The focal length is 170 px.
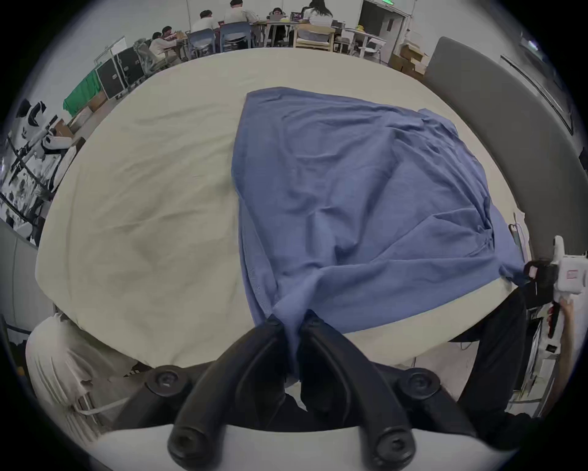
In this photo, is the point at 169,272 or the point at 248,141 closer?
the point at 169,272

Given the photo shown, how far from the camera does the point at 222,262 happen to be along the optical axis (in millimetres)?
187

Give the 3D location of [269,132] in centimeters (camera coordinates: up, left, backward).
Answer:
(17.3, 4.1, -25.7)

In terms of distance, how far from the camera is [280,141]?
0.817ft

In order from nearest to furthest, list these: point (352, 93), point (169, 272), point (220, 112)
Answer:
point (169, 272)
point (220, 112)
point (352, 93)

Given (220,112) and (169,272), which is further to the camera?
(220,112)

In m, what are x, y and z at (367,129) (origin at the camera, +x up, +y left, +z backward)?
(0.214, -0.148, -0.287)

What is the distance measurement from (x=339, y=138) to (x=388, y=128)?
0.457ft

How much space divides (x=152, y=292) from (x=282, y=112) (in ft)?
1.23

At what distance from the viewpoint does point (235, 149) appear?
23.9 centimetres

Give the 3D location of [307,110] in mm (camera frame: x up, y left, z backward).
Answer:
(258, -27, -297)

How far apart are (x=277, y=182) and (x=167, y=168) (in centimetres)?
19.1

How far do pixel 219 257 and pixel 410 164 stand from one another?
0.35 metres

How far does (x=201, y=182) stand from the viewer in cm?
21.4

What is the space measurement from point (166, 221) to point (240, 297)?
0.466 feet

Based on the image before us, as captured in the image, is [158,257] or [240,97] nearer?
[158,257]

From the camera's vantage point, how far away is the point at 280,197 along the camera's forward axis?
215 millimetres

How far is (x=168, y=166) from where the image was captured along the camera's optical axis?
22.5 cm

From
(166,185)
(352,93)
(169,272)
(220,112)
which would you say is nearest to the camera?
(169,272)

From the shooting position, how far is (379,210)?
228mm

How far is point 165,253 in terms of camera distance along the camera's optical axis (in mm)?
179

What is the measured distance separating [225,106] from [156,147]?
0.17 metres

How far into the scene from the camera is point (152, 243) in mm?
180
